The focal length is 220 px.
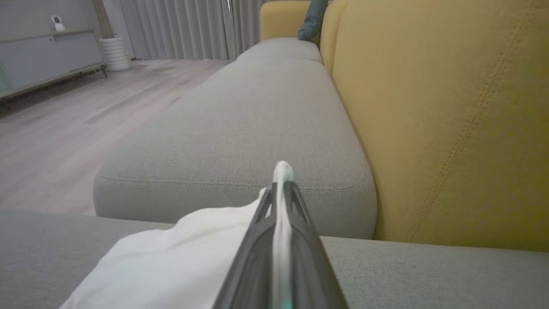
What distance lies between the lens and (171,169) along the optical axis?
1.322 feet

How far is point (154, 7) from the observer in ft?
10.387

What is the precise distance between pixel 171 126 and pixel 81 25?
3.192 metres

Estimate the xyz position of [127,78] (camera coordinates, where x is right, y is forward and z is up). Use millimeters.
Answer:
(-1629, 2518, 833)

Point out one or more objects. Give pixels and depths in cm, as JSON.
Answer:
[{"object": "yellow backrest", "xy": [442, 104], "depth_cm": 26.9}]

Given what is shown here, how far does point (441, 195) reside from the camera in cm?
29.2

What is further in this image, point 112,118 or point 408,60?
point 112,118

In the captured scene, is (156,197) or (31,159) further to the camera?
(31,159)

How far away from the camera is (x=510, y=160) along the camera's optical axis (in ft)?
0.777

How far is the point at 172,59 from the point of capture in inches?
137.43

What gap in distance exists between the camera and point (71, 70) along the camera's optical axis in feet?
7.123

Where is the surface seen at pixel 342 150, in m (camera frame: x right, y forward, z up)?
(0.137, 0.442, 0.007)

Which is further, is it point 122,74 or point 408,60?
point 122,74

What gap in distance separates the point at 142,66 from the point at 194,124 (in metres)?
3.246

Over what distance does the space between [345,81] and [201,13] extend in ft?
10.193

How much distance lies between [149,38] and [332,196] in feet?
13.126

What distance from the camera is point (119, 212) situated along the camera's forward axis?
0.401 m

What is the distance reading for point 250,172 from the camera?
390mm
